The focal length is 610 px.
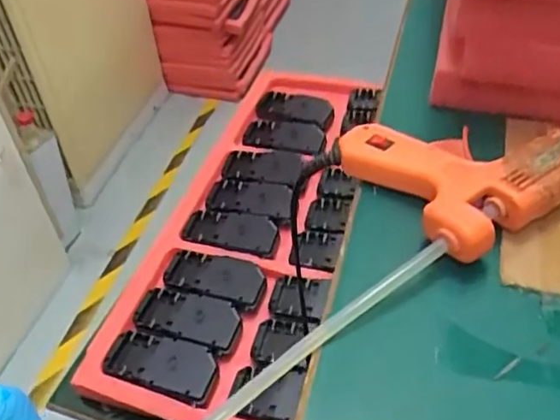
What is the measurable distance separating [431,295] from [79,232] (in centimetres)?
119.7

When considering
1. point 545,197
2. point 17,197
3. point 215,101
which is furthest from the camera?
point 215,101

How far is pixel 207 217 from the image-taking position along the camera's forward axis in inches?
29.86

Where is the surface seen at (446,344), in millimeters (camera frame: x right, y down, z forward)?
(77, 62, 281)

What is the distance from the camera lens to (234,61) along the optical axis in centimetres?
197.1

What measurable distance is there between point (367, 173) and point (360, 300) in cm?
9.5

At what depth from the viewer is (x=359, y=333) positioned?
0.946 feet

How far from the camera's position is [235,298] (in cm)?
65.9

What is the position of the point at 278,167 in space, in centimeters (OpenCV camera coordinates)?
(-0.2, -5.6, 80.4)

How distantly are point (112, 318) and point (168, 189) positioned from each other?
2.794 feet

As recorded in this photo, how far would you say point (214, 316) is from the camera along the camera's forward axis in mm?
640

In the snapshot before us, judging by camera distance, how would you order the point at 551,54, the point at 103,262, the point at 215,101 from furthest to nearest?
1. the point at 215,101
2. the point at 103,262
3. the point at 551,54

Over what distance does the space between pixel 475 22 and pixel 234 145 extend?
0.527 meters

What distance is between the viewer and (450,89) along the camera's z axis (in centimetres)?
39.9

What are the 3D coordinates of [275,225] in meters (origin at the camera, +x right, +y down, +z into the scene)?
(-0.005, 0.019, 0.750)

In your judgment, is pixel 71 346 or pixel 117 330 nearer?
pixel 117 330

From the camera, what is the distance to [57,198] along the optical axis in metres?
1.348

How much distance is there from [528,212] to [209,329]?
0.386 metres

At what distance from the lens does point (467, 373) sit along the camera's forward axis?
0.274 m

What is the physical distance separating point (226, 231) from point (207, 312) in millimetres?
114

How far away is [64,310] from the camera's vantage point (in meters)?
1.408

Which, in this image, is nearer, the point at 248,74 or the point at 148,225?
the point at 148,225

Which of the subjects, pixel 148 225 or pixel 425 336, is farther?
pixel 148 225
